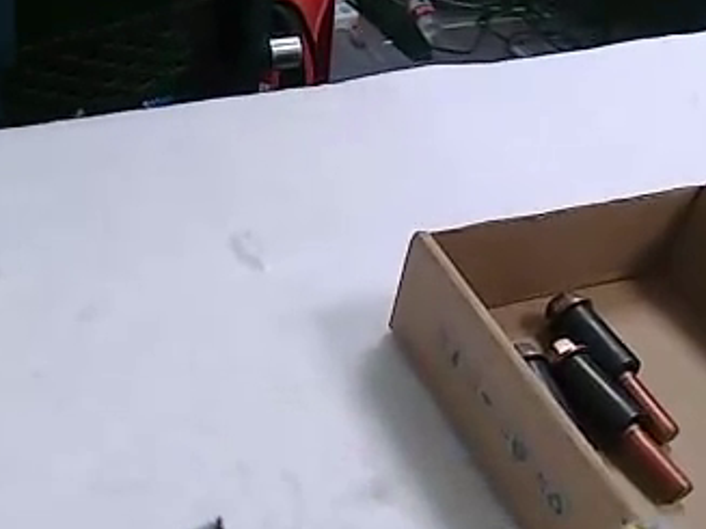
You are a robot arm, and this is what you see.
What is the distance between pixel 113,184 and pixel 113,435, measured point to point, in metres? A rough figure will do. Around 0.15 m.
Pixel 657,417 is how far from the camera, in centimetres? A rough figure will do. It's 37 cm away.
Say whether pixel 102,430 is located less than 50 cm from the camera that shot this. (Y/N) Y
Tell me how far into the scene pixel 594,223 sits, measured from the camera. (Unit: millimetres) Close to 411 mm.
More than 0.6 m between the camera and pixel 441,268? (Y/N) N
